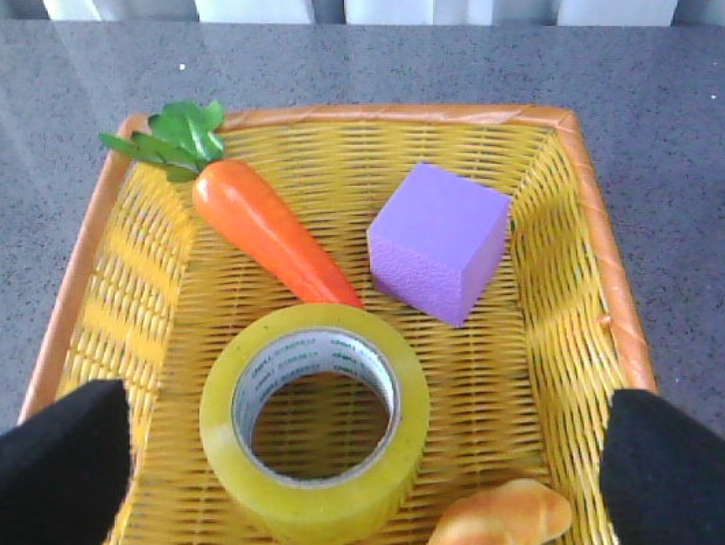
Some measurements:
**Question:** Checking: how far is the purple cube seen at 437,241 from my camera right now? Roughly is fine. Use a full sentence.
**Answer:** In this image, the depth of the purple cube seen at 437,241 is roughly 36 cm.

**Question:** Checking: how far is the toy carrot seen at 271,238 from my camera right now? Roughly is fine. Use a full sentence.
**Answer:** In this image, the depth of the toy carrot seen at 271,238 is roughly 39 cm.

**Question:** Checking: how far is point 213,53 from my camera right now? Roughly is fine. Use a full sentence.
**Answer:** In this image, the depth of point 213,53 is roughly 57 cm.

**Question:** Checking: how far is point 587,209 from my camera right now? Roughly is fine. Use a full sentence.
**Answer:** In this image, the depth of point 587,209 is roughly 38 cm.

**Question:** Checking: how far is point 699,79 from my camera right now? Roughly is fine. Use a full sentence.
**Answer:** In this image, the depth of point 699,79 is roughly 53 cm.

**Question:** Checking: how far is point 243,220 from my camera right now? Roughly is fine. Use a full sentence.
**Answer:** In this image, the depth of point 243,220 is roughly 39 cm.

